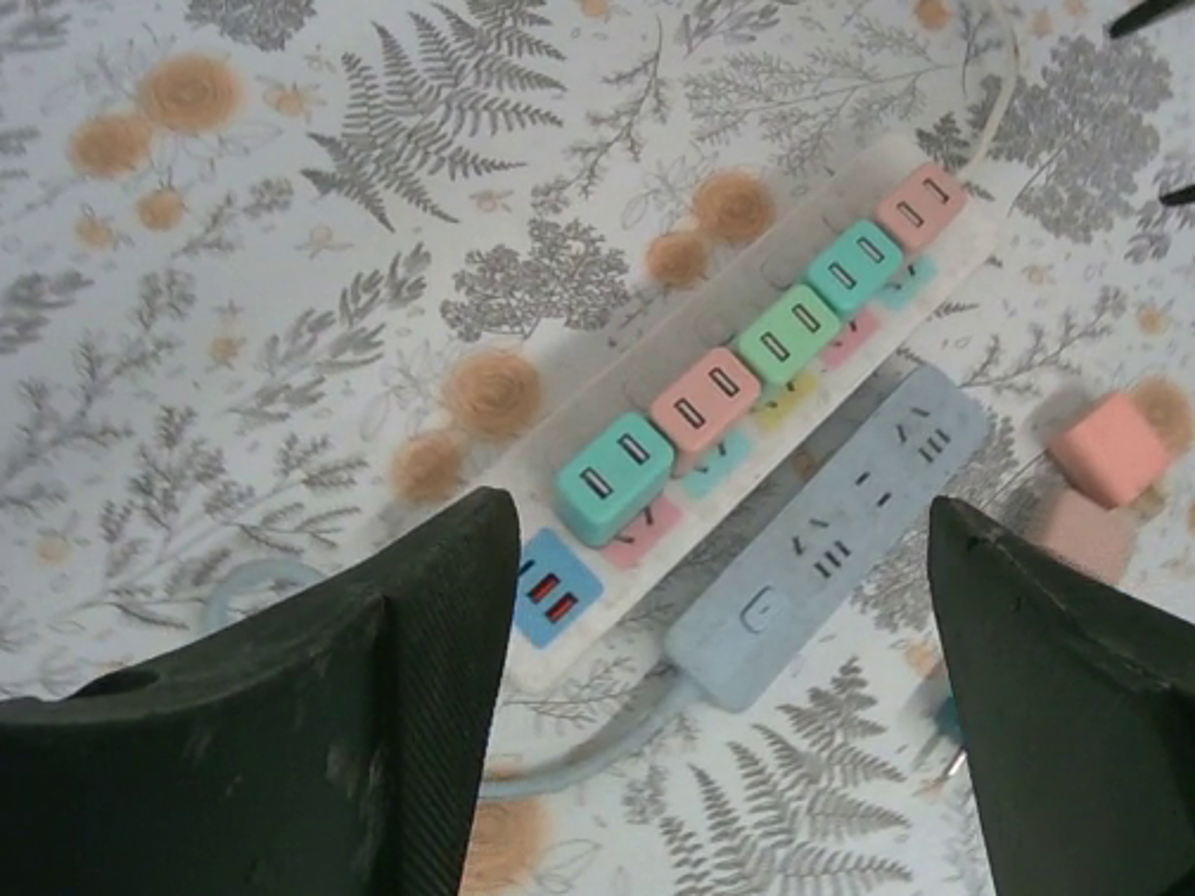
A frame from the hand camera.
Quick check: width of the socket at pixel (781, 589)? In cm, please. 4.3 centimetres
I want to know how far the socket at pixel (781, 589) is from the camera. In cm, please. 37.5 centimetres
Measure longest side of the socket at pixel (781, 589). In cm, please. 17.2 centimetres
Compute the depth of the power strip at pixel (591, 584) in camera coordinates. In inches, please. 14.1 inches
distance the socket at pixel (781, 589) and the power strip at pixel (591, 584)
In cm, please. 7.6 centimetres
